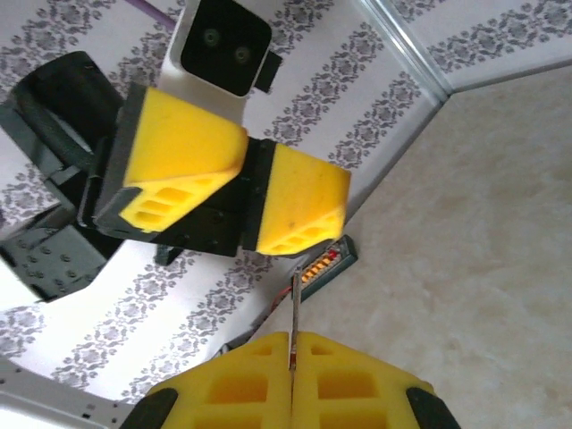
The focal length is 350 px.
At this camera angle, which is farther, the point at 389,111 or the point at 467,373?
the point at 389,111

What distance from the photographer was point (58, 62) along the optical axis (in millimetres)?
202

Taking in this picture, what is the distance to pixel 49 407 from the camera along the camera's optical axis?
360 mm

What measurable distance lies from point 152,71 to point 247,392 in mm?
677

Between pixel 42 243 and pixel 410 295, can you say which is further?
pixel 410 295

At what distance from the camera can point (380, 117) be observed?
766mm

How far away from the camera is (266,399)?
2.41 inches

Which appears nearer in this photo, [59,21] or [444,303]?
[444,303]

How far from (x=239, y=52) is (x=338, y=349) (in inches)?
6.30

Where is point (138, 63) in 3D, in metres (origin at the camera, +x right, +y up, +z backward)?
(-0.265, 0.276, -0.623)

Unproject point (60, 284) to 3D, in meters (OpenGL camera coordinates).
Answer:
(-0.167, -0.049, -0.257)

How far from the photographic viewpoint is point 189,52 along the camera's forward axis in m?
0.17

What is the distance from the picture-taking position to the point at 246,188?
0.20 meters

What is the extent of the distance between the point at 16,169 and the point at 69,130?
0.51 metres

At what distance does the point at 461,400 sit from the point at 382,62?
0.66 metres

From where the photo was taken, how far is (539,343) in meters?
0.30

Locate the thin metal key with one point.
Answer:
(295, 317)

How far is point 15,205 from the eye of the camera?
60.5 cm
